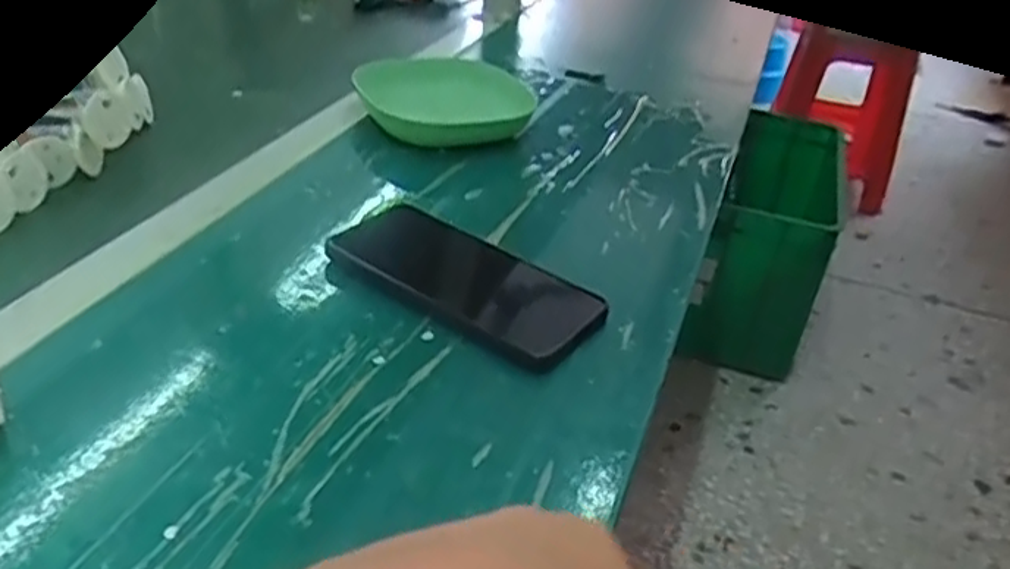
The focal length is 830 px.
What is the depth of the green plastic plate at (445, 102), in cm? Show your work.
Opposite edges: (362, 102), (538, 102)
Physical size parallel to the image plane: about 15.1 cm
Apparent size = 538 - 362 = 176 px
Distance from the camera = focal length * physical size / apparent size = 830 * 15.1 / 176 = 71.2 cm
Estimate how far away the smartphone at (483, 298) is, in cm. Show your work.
Opposite edges: (347, 228), (581, 341)
Physical size parallel to the image plane: about 15.7 cm
Apparent size = sqrt((581 - 347)^2 + (341 - 228)^2) = 260 px
Distance from the camera = focal length * physical size / apparent size = 830 * 15.7 / 260 = 50.1 cm
